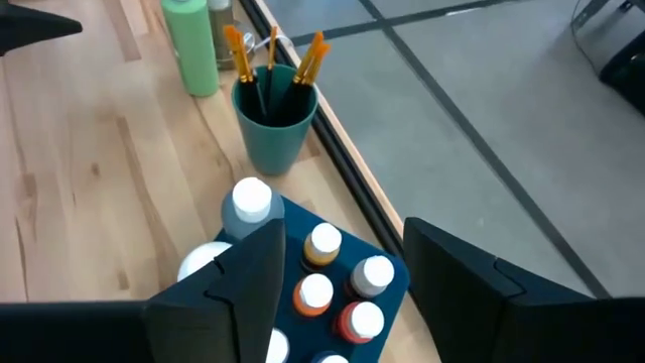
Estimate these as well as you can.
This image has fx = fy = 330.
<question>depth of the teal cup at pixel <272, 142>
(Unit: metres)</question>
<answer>0.336 m</answer>
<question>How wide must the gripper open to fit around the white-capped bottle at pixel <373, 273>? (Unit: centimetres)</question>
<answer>3.2 cm</answer>
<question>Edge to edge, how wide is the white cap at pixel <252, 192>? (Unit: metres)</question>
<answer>0.027 m</answer>
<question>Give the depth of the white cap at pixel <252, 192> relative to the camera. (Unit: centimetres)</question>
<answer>23.4 cm</answer>
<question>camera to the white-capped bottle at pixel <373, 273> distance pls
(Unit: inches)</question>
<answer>11.2 in</answer>
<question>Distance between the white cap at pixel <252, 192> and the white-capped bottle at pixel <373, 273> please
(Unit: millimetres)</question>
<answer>129 mm</answer>
